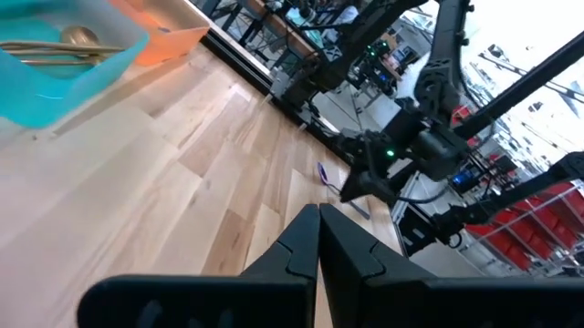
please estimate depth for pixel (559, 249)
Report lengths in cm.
331.7 centimeters
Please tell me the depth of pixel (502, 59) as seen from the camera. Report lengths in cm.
445.1 centimeters
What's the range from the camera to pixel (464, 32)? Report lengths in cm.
48.2 centimeters
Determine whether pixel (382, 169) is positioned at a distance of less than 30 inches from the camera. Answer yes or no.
yes
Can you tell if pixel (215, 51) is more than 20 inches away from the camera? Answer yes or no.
yes
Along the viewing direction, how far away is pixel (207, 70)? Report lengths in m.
0.581 meters
